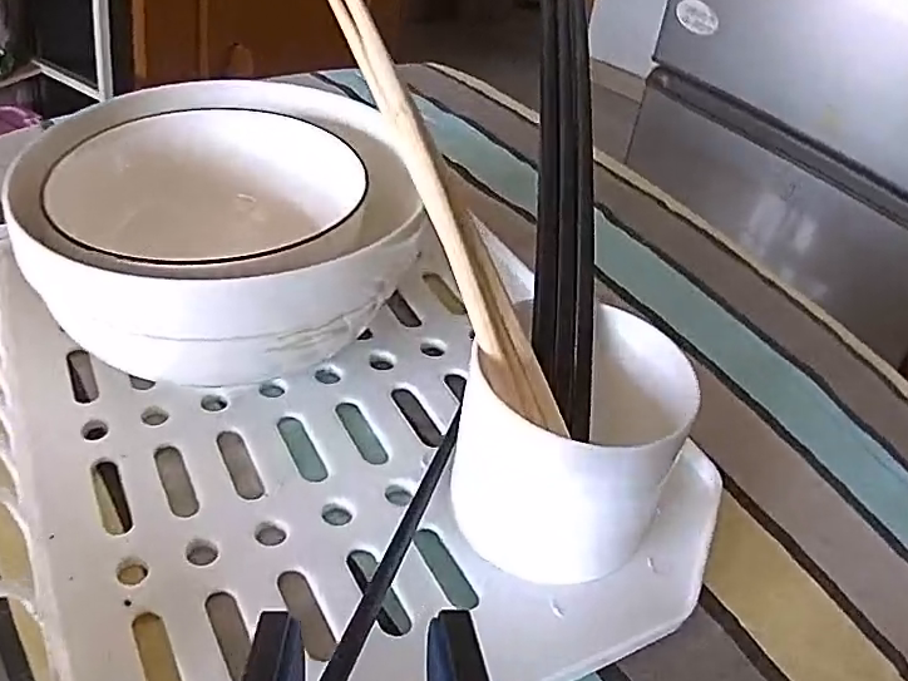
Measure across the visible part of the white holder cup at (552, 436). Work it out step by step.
Actual span ≈ 6.1 cm
Edges: (462, 399), (663, 482)
Span in the image = √((663 - 462)² + (482 - 399)²) = 217 px
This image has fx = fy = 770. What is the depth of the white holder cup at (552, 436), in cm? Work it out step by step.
Distance from the camera = focal length · actual span / span in the image = 770 · 6.1 / 217 = 21.6 cm
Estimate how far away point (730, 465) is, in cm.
29.4
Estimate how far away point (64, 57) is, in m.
1.306
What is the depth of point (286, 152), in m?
0.294
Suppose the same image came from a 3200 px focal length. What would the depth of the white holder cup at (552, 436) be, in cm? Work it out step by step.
Distance from the camera = focal length · actual span / span in the image = 3200 · 6.1 / 217 = 90.0 cm
